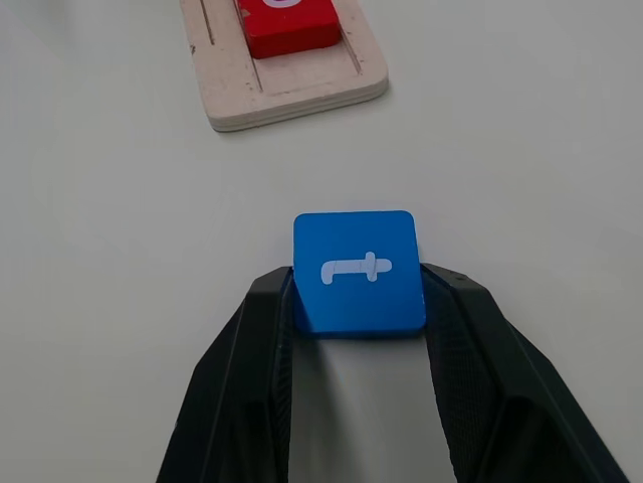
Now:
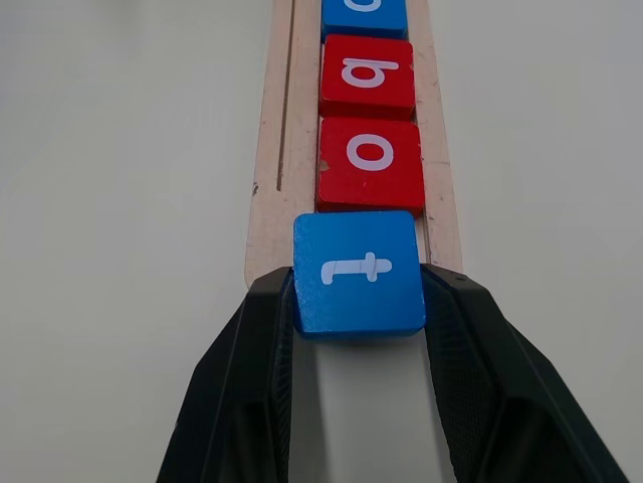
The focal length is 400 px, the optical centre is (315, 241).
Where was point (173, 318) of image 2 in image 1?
[142, 178]
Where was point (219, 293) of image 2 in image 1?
[178, 148]
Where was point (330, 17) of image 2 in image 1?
out of view
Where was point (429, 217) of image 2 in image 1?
[345, 40]
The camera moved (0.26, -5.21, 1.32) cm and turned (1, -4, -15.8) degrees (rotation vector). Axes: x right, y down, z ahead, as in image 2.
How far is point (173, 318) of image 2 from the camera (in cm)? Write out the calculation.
Same point in image 1: (142, 178)
Lens distortion: small
Without the rotation = (142, 178) rotated by (-1, 4, 15.8) degrees = (196, 147)
Disparity in y = 147 - 318 = -171 px
Pixels from centre = 147 - 241 = -94 px
Depth = (focal length * move down - pixels from centre * move ahead) / disparity = (400 * (-5.21) - (-94) * 1.32) / (-171) = (-2084 - (-124.08)) / (-171) = -1959.92 / (-171) = 11.5 cm
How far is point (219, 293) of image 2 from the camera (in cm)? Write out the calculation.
Same point in image 1: (178, 148)
Lens distortion: small
Without the rotation = (178, 148) rotated by (-1, 4, 15.8) degrees = (237, 128)
Disparity in y = 128 - 293 = -165 px
Pixels from centre = 128 - 241 = -113 px
Depth = (focal length * move down - pixels from centre * move ahead) / disparity = (400 * (-5.21) - (-113) * 1.32) / (-165) = (-2084 - (-149.16)) / (-165) = -1934.84 / (-165) = 11.7 cm
